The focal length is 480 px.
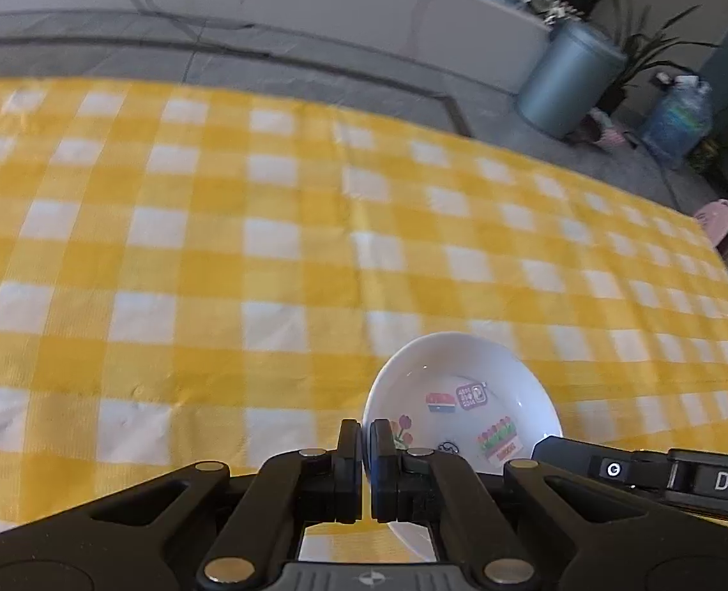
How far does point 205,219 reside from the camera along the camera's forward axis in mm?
241

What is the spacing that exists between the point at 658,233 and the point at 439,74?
1187 millimetres

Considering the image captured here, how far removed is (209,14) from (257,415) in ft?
4.568

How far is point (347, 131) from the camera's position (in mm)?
334

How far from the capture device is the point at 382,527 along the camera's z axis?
0.584 feet

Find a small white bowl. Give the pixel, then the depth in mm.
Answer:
[465, 390], 184 mm

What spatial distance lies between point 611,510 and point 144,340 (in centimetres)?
18.5

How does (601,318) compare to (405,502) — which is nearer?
(405,502)

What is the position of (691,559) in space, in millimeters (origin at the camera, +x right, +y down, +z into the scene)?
(50, 39, 51)

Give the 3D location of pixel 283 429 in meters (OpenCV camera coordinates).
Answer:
(-0.034, 0.055, 0.190)

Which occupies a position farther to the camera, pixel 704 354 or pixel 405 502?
pixel 704 354

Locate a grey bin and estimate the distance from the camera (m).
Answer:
(567,78), 1.310 m

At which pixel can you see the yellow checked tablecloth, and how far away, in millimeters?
[177, 276], 216 millimeters

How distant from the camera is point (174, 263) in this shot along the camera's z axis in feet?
0.717

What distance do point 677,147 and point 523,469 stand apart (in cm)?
237.2

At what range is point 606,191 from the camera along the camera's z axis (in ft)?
1.470

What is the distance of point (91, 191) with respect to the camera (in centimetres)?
22.6

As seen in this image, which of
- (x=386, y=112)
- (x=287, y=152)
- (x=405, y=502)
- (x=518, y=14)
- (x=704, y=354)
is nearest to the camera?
(x=405, y=502)

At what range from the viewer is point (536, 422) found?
0.590ft

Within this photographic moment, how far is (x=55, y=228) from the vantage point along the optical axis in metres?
0.205
